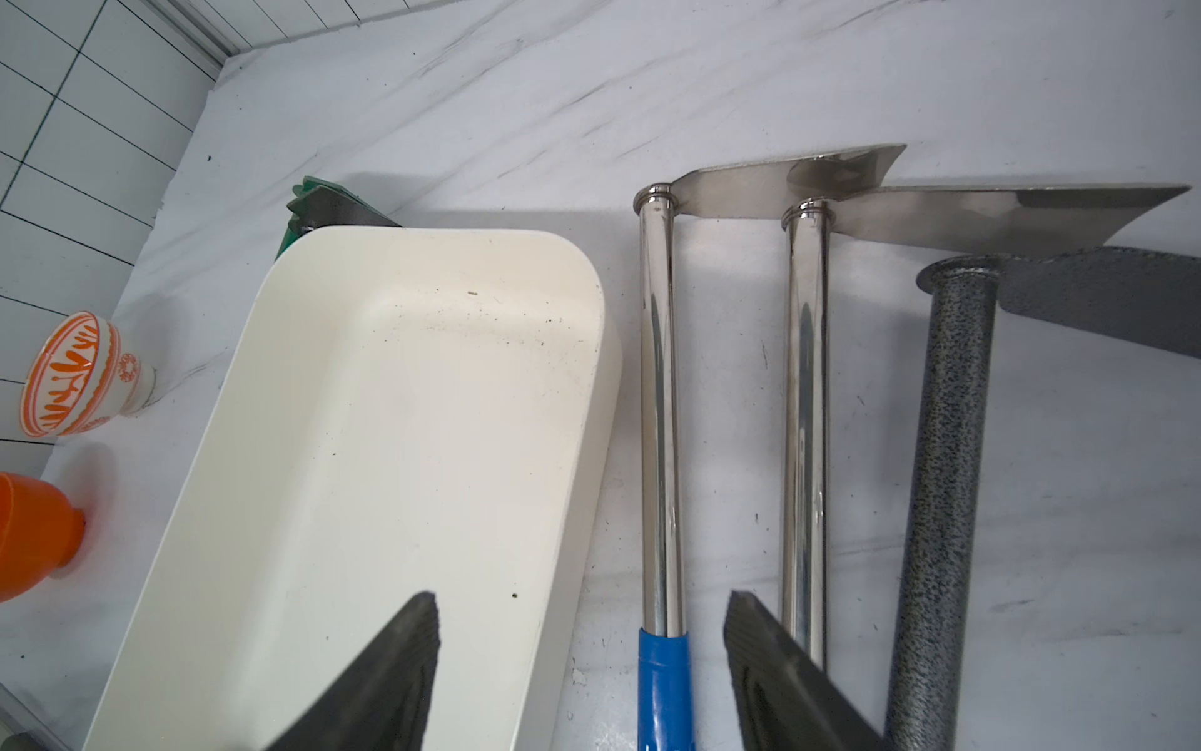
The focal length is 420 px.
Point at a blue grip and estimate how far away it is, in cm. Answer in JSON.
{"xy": [665, 666], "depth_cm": 20.4}
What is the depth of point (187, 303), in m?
0.46
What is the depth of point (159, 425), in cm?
42.0
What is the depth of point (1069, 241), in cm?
19.8
